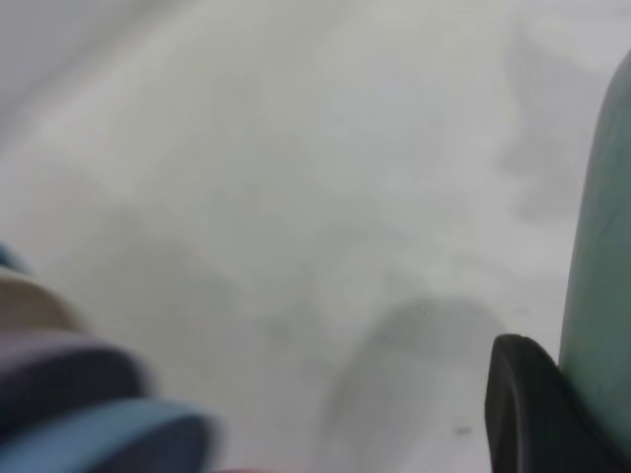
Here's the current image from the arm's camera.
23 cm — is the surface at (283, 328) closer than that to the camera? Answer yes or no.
no
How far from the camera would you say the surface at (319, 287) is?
Approximately 37.4 cm.
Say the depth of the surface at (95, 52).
I'd estimate 42.5 cm.
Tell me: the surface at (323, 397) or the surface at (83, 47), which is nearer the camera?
It looks like the surface at (323, 397) is nearer.
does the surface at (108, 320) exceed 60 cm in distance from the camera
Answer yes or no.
no
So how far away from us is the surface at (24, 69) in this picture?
Depth: 40.2 cm.
